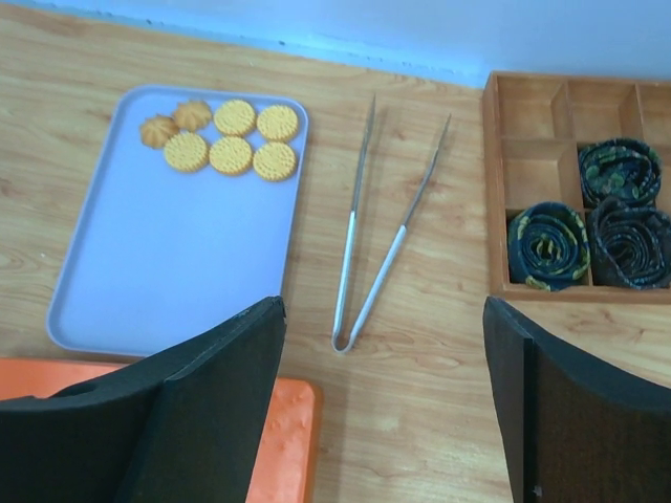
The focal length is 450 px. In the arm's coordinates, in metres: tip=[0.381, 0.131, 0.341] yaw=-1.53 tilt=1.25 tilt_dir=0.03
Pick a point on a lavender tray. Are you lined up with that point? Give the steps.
Lavender tray: at (177, 254)
Spot straight below the gripper: (376, 389)
Gap right in the picture ≈ -0.213 m
Gap up in the picture ≈ 0.132 m
Picture right, in the arm's axes = (cos(yaw), sin(yaw)) = (cos(-1.53), sin(-1.53)) = (0.041, -0.999)
Picture up, in the arm's axes = (-sin(yaw), cos(yaw)) = (0.999, 0.041)
Move = gap right × picture right + gap up × picture up = -0.213 × (0.041, -0.999) + 0.132 × (0.999, 0.041) = (0.123, 0.218) m
New position = tip + move = (0.381, 0.131) + (0.123, 0.218) = (0.504, 0.349) m
Length of the move = √(0.123² + 0.218²) = 0.250 m
Lined up (within 0.02 m)? 0.250 ≥ 0.02, so no
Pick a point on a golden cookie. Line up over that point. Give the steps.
Golden cookie: at (273, 156)
Spot straight below the gripper: (376, 389)
Gap right in the picture ≈ -0.123 m
Gap up in the picture ≈ 0.246 m
Picture right, in the arm's axes = (cos(yaw), sin(yaw)) = (cos(-1.53), sin(-1.53)) = (0.041, -0.999)
Picture up, in the arm's axes = (-sin(yaw), cos(yaw)) = (0.999, 0.041)
Move = gap right × picture right + gap up × picture up = -0.123 × (0.041, -0.999) + 0.246 × (0.999, 0.041) = (0.241, 0.133) m
New position = tip + move = (0.381, 0.131) + (0.241, 0.133) = (0.622, 0.264) m
Length of the move = √(0.241² + 0.133²) = 0.275 m
Already lined up (within 0.02 m)? 0.275 ≥ 0.02, so no
